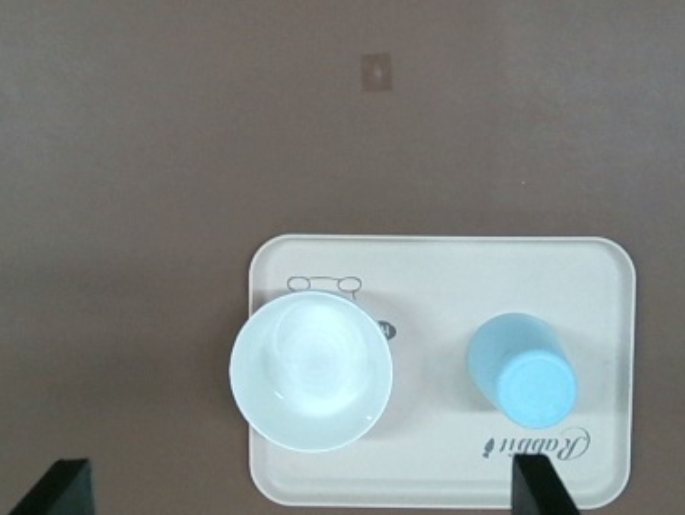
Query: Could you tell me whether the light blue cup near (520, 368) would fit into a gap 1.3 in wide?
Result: no
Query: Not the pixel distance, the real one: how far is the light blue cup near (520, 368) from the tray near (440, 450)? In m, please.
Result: The vector from the light blue cup near (520, 368) to the tray near (440, 450) has a length of 0.132 m.
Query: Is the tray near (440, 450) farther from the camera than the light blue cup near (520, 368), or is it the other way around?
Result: Of the tray near (440, 450) and the light blue cup near (520, 368), the camera is farther from the tray.
